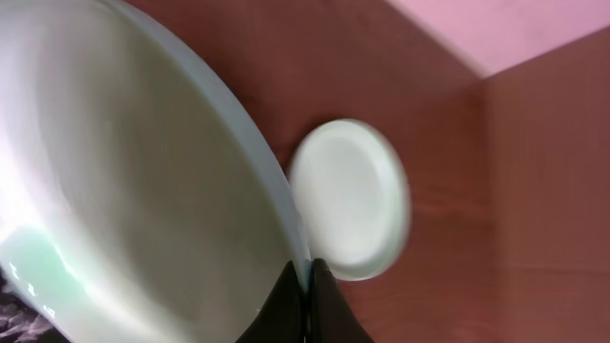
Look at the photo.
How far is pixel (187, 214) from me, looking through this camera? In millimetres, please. about 144 millimetres
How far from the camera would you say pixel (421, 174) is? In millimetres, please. about 501 millimetres
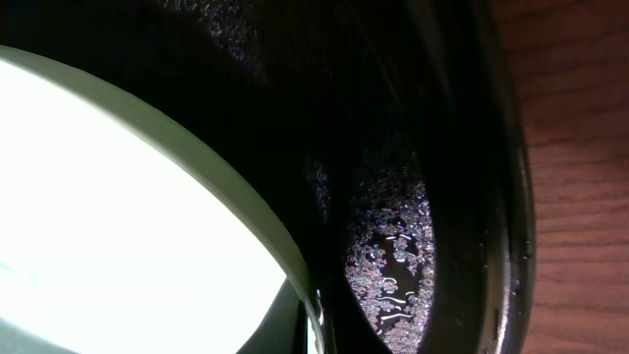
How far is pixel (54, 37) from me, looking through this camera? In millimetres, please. about 91 millimetres
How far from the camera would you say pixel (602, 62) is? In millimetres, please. about 59 millimetres
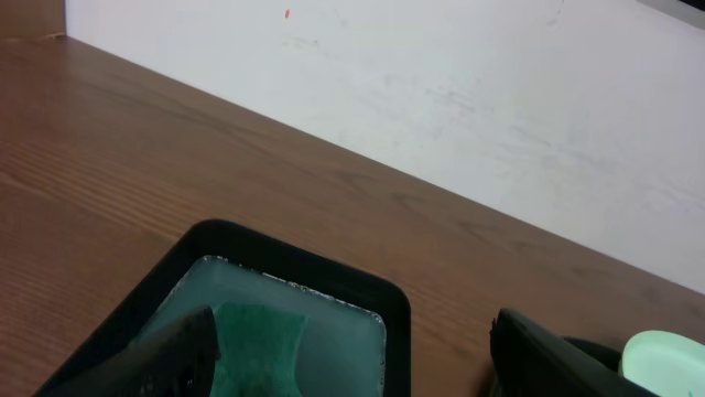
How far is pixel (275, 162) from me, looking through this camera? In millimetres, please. about 496 millimetres
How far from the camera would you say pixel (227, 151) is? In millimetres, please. about 476 millimetres
